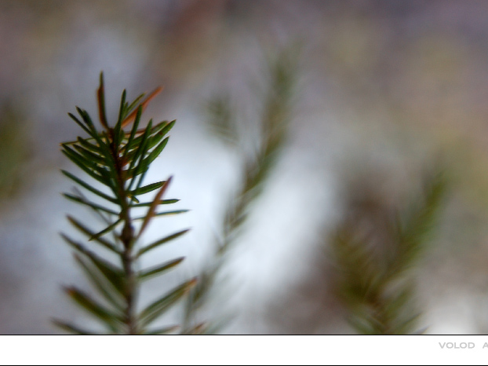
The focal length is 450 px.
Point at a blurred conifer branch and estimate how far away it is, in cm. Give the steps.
Pixel: (251, 169)
Edge pixels: (192, 331), (284, 49)
Apparent span = √((284 - 192)² + (331 - 49)²) = 297 px
Real span ≈ 11.3 cm
Depth = focal length · real span / apparent span = 450 · 11.3 / 297 = 17.1 cm
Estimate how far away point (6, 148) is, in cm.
19.1
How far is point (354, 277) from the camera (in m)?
0.14
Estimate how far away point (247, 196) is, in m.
0.16
